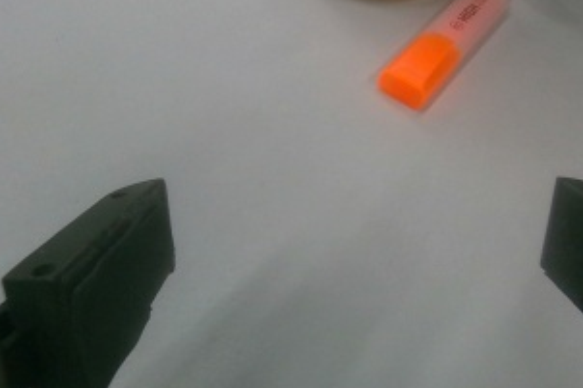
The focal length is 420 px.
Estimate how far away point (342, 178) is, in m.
0.16
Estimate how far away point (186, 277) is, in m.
0.13
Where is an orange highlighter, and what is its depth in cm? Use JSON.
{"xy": [414, 76], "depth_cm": 18.6}
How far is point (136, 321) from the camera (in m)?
0.07
